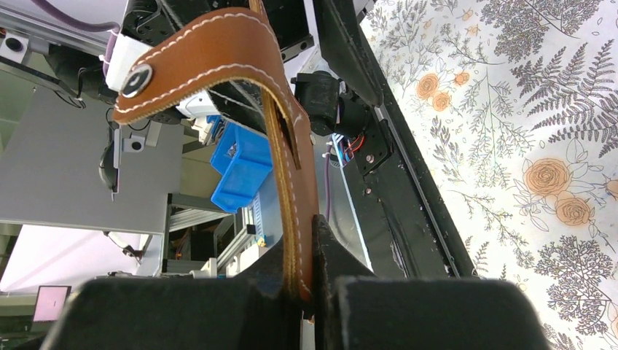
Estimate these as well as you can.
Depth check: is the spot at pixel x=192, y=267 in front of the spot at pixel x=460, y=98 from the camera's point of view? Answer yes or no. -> no
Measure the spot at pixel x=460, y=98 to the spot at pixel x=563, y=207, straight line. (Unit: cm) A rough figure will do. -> 18 centimeters
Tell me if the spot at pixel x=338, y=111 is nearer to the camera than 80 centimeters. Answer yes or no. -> yes
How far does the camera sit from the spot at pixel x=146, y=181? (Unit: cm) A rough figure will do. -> 232 centimeters
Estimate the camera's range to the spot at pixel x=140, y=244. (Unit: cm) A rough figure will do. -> 291 centimeters
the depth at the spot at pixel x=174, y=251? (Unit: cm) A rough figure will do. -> 295 centimeters
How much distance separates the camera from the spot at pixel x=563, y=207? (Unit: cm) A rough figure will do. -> 31 centimeters
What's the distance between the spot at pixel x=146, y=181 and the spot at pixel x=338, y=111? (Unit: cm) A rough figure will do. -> 220 centimeters
